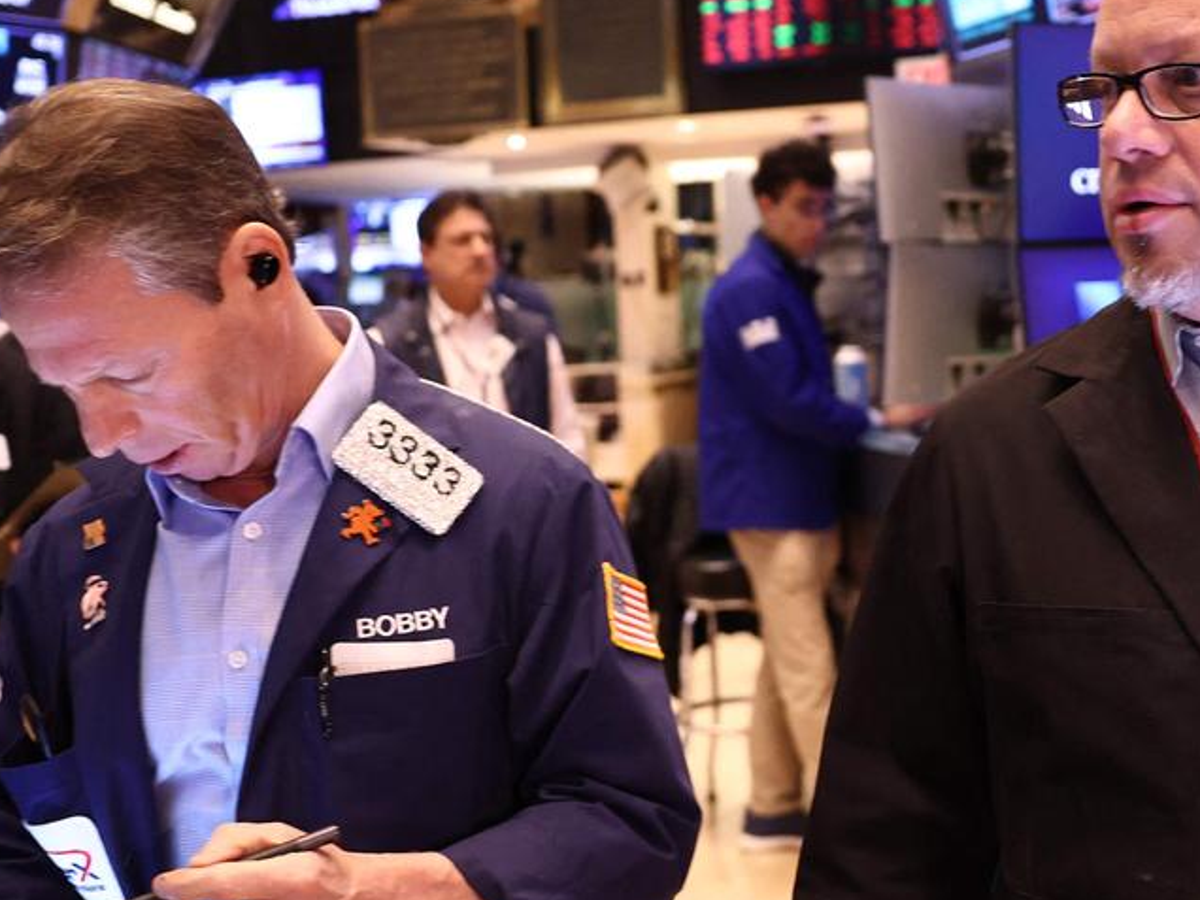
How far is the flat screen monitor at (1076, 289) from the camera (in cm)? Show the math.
Opposite edges: (1020, 293), (1122, 293)
True size: about 21.2 cm
Size in the image = 1122 - 1020 = 102 px
Focal length: about 1870 px
Depth = focal length * true size / size in the image = 1870 * 21.2 / 102 = 388.7 cm
